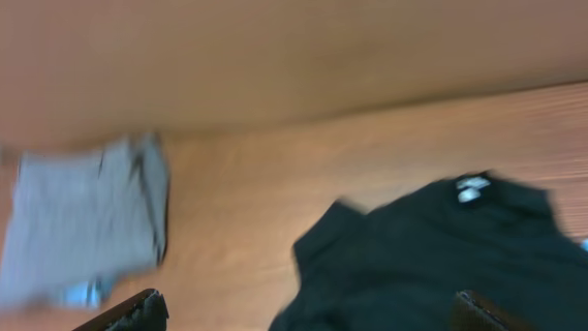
Centering the tool tip on the black shirt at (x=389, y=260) calls for a sideways translation of 12 cm right.
Looking down the gripper's axis, the fingertips are behind the black shirt by 34 cm.
